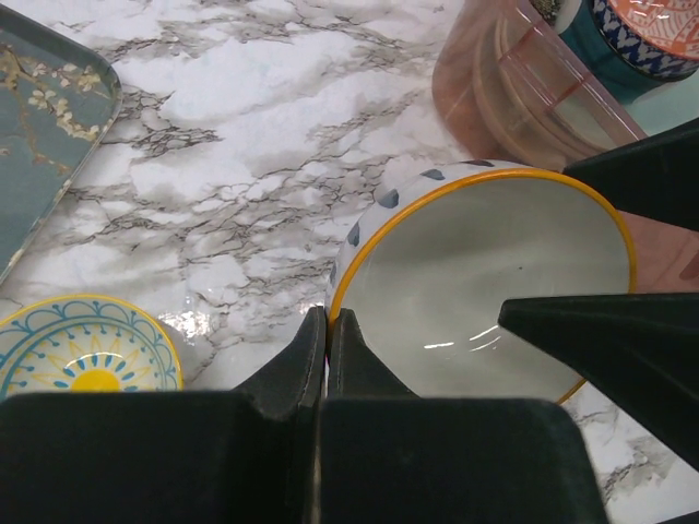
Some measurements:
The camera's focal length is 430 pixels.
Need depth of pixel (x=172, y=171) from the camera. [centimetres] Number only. 34.5
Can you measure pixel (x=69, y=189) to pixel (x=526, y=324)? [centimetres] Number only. 33.8
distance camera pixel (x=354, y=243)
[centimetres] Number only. 13.3
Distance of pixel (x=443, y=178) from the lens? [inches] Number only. 5.1
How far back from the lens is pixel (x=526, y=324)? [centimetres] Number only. 14.5
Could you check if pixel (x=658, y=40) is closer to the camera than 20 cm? No.
